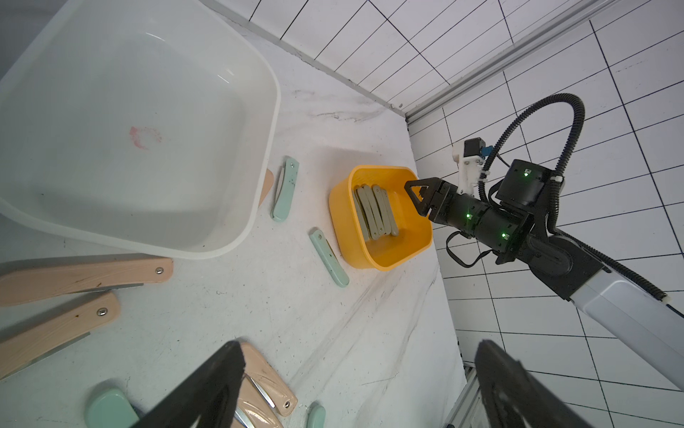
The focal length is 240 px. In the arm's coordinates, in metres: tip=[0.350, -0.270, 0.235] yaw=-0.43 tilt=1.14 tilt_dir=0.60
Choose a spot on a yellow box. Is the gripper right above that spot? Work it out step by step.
Yellow box: at (383, 253)
Going straight down, the gripper lands at: (186, 339)
Gap right in the picture ≈ 0.297 m
Gap up in the picture ≈ 0.134 m
Picture right, in the arm's axes = (cos(yaw), sin(yaw)) = (cos(-0.43), sin(-0.43)) = (0.909, -0.417)
Picture up, in the arm's axes = (-sin(yaw), cos(yaw)) = (0.417, 0.909)
Move = gap right × picture right + gap up × picture up = 0.297 × (0.909, -0.417) + 0.134 × (0.417, 0.909) = (0.326, -0.002) m
Goal = tip + move = (0.350, -0.270) + (0.326, -0.002) = (0.676, -0.272) m
Distance to move = √(0.326² + (-0.002)²) = 0.326 m
Lined up (within 0.02 m)? 0.326 ≥ 0.02, so no
